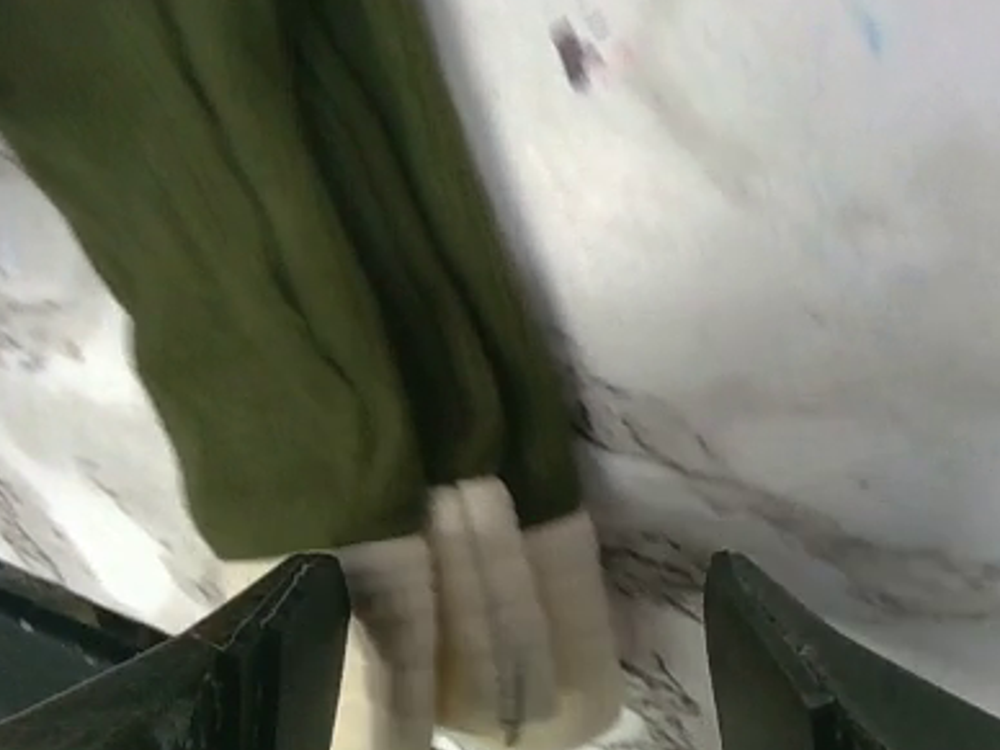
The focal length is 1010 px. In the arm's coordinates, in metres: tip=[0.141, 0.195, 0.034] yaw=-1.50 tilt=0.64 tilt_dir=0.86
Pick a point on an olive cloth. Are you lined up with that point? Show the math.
Olive cloth: at (204, 65)
Spot straight below the gripper: (532, 571)
Gap right in the image ~ -0.040 m
Gap up in the image ~ 0.072 m
Image right, in the arm's axes = (cos(yaw), sin(yaw)) = (cos(-1.50), sin(-1.50)) = (0.071, -0.997)
Image up, in the arm's axes = (-sin(yaw), cos(yaw)) = (0.997, 0.071)
Move = gap right * image right + gap up * image up = -0.040 * (0.071, -0.997) + 0.072 * (0.997, 0.071) = (0.069, 0.045) m
Goal = tip + move = (0.141, 0.195) + (0.069, 0.045) = (0.210, 0.240) m
Distance to move = sqrt(0.069**2 + 0.045**2) = 0.082 m
Lined up (within 0.02 m)? 0.082 >= 0.02, so no
